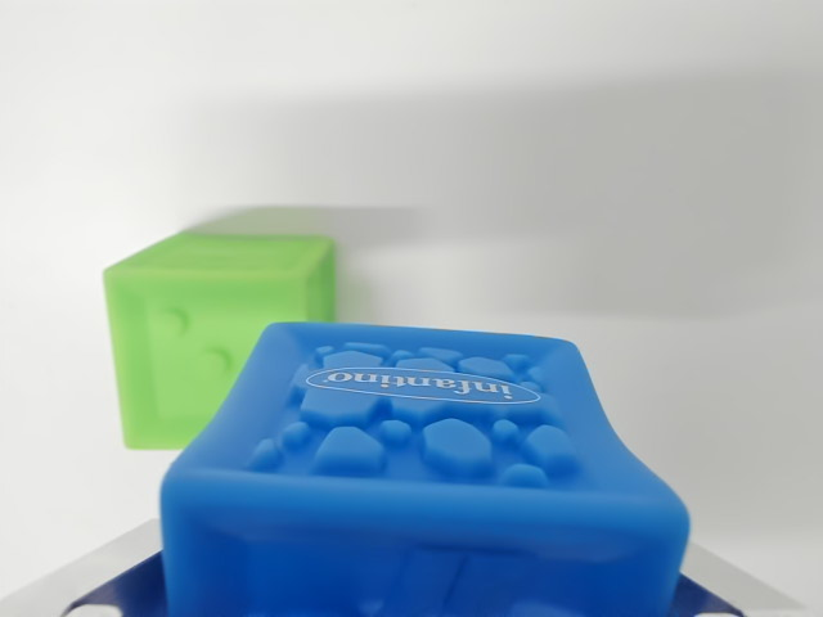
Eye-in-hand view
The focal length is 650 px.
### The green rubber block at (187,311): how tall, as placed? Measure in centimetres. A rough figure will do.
5 cm

